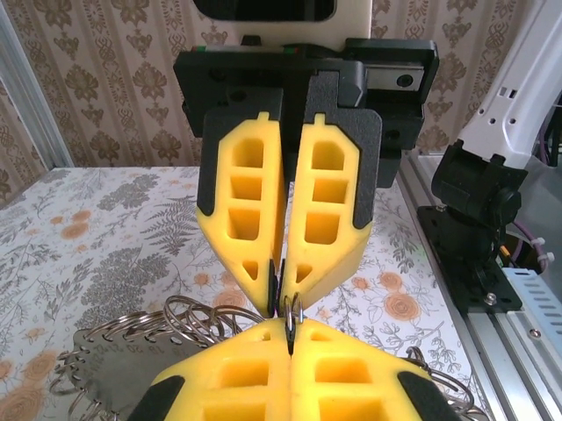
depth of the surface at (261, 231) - 4.3 in
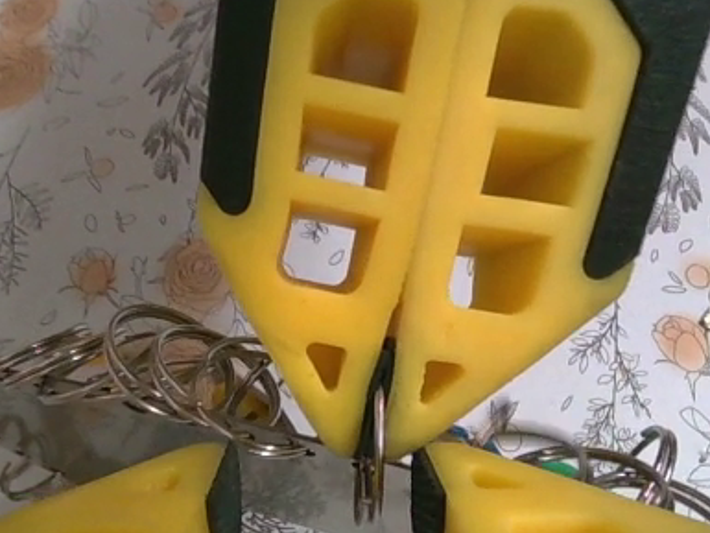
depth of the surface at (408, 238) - 3.3 in
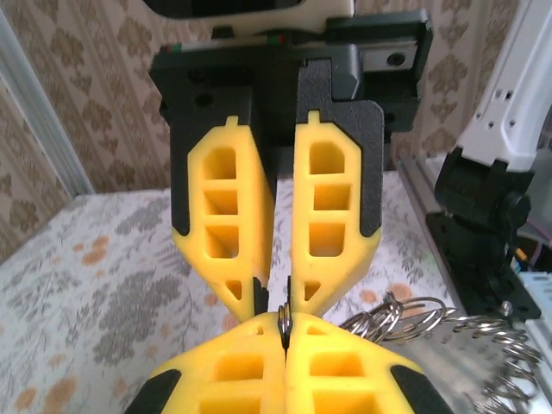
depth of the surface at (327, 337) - 3.0 in
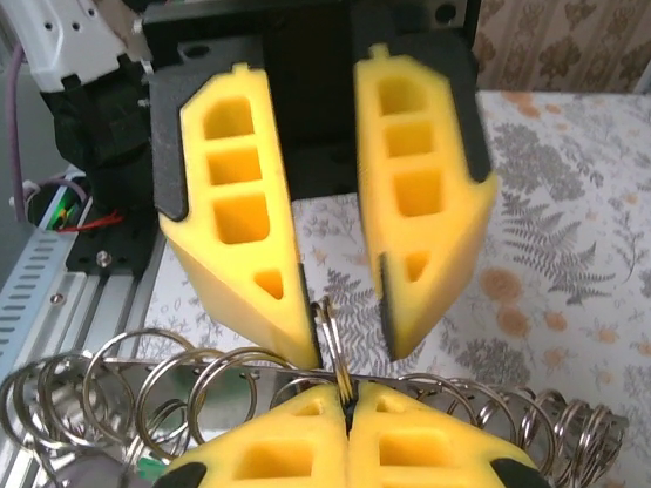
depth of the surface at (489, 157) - 3.7 in
